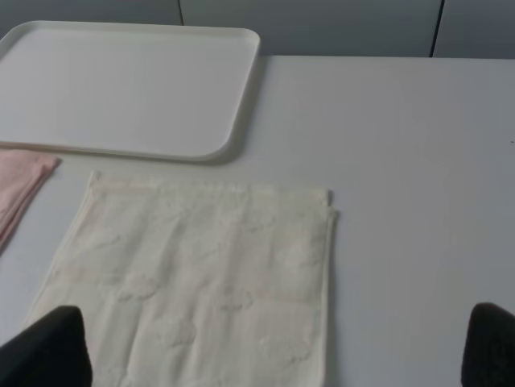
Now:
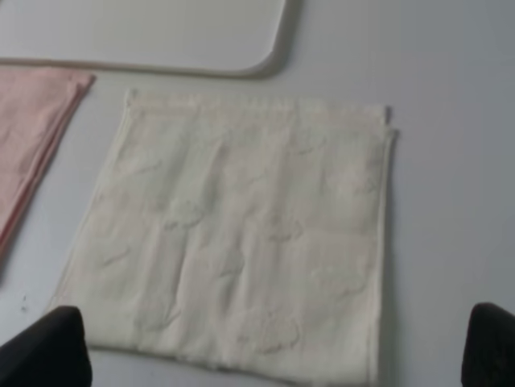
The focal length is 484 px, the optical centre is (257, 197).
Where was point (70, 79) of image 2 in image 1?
[36, 161]
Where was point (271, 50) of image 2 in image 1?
[227, 140]
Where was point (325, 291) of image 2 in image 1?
[273, 359]
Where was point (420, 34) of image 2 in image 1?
[356, 130]
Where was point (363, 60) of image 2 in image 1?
[308, 151]
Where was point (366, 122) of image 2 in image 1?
[311, 204]
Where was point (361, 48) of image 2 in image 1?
[306, 141]
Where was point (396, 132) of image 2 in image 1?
[337, 213]
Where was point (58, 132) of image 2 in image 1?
[20, 210]
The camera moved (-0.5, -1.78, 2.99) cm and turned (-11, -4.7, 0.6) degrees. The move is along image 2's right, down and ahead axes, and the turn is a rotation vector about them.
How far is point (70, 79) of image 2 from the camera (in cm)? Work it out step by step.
Match in image 1: (36, 161)
Lens distortion: small
Corrected for the turn = (36, 161) rotated by (11, 4.7, -0.6) degrees = (75, 70)
Disparity in y = 70 - 79 = -9 px, too small to triangulate
Estimated depth ~ 49.2 cm
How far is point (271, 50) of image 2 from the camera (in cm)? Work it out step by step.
Match in image 1: (227, 140)
Lens distortion: small
Corrected for the turn = (227, 140) rotated by (11, 4.7, -0.6) degrees = (265, 43)
Disparity in y = 43 - 50 = -7 px, too small to triangulate
Estimated depth ~ 46.4 cm
